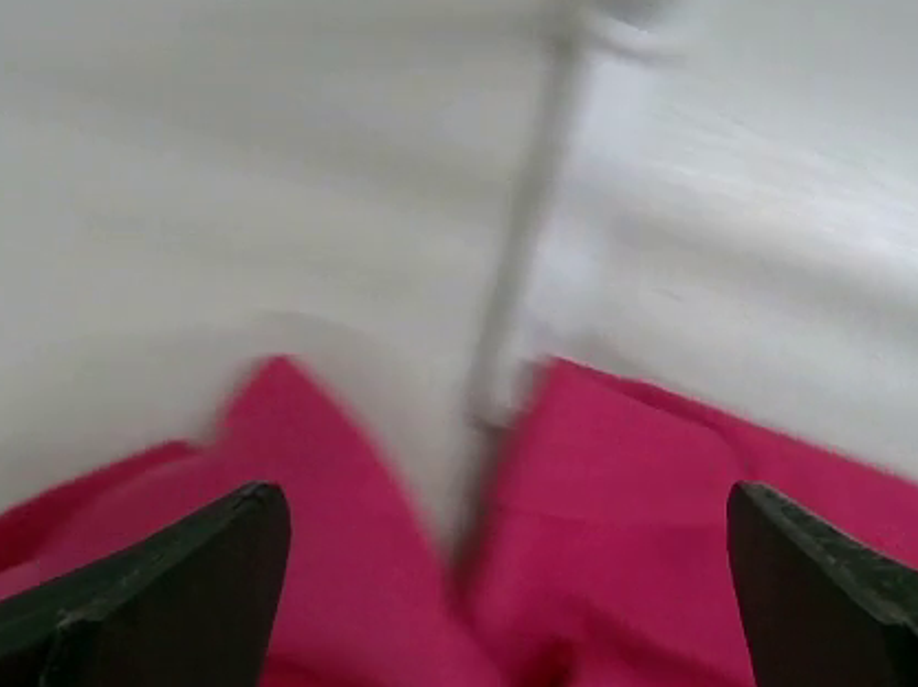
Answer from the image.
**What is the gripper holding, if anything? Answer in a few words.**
Nothing, its fingers are apart

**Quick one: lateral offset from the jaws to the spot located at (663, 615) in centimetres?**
Best guess: 5.8 centimetres to the right.

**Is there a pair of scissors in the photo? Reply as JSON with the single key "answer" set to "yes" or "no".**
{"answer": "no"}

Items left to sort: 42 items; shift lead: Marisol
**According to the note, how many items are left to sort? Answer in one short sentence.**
There are 42 items left to sort.

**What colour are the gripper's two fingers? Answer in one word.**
Black

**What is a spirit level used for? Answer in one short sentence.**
A spirit level is used to check whether a surface is level or upright.

